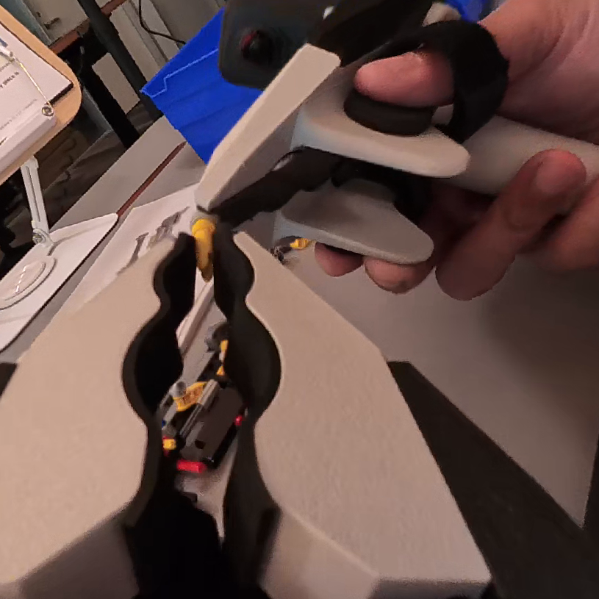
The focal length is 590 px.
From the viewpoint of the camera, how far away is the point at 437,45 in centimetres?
18.1

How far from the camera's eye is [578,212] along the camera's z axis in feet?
0.68

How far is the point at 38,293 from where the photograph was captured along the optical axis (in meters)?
0.58

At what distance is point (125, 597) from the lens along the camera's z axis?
70 millimetres

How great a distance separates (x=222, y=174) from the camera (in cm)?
15.1

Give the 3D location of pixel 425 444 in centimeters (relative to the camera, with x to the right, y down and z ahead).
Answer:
(1.6, 2.0, 8.5)

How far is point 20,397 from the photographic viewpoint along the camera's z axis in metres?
0.08

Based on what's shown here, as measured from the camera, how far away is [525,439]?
0.22m

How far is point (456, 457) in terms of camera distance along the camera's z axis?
8.4 cm

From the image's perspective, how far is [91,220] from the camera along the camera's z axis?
683mm
